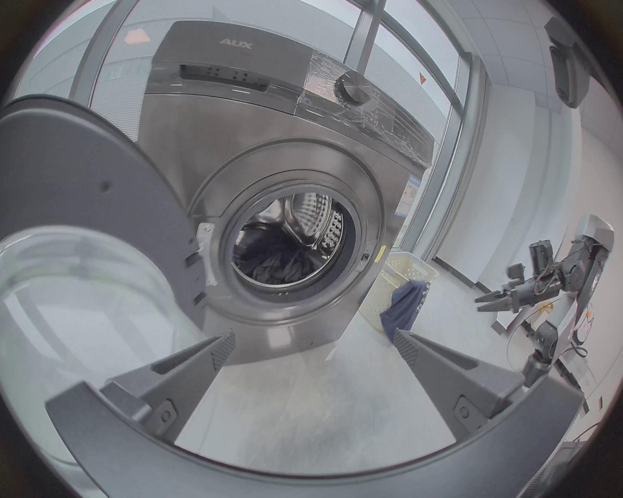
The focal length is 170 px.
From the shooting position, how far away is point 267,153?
0.737ft

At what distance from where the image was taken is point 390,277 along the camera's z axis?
722 millimetres

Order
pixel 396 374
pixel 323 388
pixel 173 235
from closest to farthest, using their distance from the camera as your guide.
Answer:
1. pixel 173 235
2. pixel 323 388
3. pixel 396 374

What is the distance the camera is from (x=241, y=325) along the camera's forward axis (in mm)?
386

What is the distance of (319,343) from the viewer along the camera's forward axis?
0.624 meters

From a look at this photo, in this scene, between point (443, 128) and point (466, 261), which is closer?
point (443, 128)

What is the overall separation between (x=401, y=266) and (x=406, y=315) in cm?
43.0

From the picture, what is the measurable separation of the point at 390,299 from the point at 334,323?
13.07 inches

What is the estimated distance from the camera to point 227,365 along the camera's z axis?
0.475 m

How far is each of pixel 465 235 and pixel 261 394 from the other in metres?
2.622

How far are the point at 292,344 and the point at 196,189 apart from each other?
547 millimetres

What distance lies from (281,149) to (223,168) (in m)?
0.089

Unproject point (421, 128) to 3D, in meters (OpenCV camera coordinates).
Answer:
(0.256, -0.279, 0.297)

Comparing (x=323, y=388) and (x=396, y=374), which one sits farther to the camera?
(x=396, y=374)

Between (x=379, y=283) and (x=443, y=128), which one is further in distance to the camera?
(x=443, y=128)

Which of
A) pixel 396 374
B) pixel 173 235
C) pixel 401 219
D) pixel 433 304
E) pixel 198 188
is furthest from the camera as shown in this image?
pixel 433 304

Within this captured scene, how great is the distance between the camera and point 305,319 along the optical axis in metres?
0.481

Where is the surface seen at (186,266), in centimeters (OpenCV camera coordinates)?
(-16.6, 2.4, 19.3)

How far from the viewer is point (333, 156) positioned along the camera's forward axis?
0.267 metres

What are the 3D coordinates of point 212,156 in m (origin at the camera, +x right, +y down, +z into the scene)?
(-0.136, -0.126, 0.193)

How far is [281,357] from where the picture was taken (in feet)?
1.877

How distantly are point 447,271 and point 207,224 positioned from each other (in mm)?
2740

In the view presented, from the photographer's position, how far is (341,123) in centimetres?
23.2
